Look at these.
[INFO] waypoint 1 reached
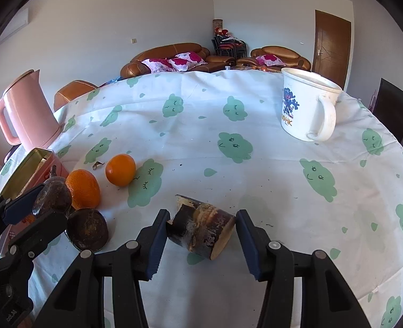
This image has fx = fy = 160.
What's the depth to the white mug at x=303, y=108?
18.0 cm

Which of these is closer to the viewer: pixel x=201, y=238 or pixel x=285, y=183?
Pixel x=201, y=238

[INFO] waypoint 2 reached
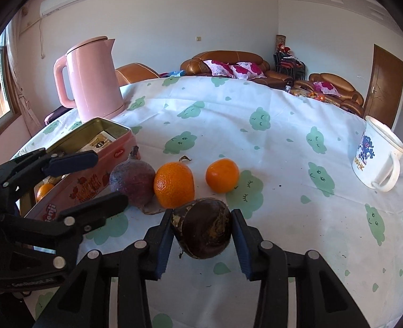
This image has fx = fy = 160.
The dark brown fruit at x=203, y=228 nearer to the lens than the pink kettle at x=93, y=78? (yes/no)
Yes

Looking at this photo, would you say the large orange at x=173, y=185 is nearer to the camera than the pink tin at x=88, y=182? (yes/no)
Yes

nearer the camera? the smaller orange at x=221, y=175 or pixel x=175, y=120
The smaller orange at x=221, y=175

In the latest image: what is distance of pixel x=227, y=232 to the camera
10.1 cm

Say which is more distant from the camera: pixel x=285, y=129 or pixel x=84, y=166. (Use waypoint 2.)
Pixel x=285, y=129

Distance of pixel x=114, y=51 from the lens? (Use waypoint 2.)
165.9 cm

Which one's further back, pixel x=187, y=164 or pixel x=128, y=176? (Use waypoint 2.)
Pixel x=187, y=164

